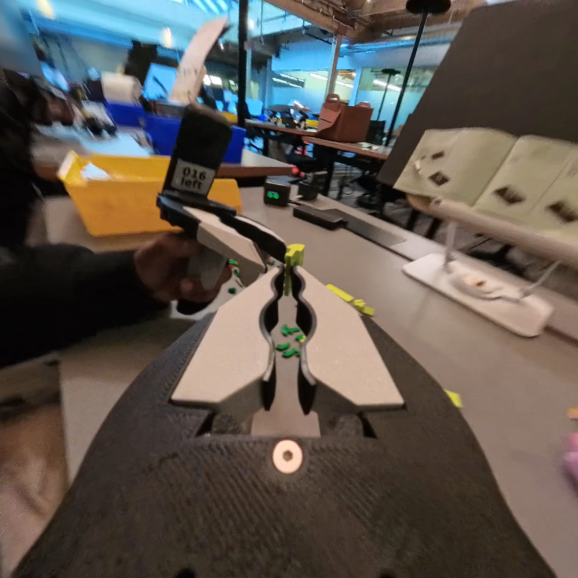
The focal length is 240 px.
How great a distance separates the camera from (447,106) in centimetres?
40.5

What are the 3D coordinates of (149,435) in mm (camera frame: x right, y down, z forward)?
(-33, 34, 57)

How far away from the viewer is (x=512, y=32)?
0.356m

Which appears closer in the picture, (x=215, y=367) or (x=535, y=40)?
(x=215, y=367)

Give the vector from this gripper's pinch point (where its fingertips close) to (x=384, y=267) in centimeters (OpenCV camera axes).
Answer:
(19.3, -2.9, 33.8)

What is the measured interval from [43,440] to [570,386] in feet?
1.893

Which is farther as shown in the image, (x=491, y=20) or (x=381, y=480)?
(x=491, y=20)

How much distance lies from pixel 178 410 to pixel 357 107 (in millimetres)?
2695

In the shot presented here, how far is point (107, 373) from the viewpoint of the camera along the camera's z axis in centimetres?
23.3

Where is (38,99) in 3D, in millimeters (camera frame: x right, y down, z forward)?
(-745, -564, 721)

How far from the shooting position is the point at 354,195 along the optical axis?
12.077 ft

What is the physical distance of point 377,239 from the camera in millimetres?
607

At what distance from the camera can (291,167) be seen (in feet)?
3.118

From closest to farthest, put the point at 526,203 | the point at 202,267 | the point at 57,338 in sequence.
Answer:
the point at 202,267
the point at 57,338
the point at 526,203

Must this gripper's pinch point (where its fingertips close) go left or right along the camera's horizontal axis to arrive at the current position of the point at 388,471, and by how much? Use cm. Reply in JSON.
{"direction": "right", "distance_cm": 2.0}

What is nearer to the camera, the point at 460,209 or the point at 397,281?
the point at 460,209

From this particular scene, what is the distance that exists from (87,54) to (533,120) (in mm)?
6454

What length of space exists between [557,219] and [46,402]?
0.638 meters

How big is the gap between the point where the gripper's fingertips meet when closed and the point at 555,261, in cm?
42.5

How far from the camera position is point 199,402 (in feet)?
0.209

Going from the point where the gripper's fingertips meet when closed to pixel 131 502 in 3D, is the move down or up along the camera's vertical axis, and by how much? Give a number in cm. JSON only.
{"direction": "down", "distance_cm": 5.3}

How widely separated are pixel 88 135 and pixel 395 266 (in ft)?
4.053

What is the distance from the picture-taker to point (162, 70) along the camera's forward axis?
4421mm

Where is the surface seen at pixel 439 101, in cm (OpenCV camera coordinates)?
(25.8, -32.1, 41.5)

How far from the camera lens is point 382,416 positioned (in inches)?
2.41

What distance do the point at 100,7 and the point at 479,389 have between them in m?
6.949

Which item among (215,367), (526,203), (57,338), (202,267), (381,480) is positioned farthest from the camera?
(526,203)
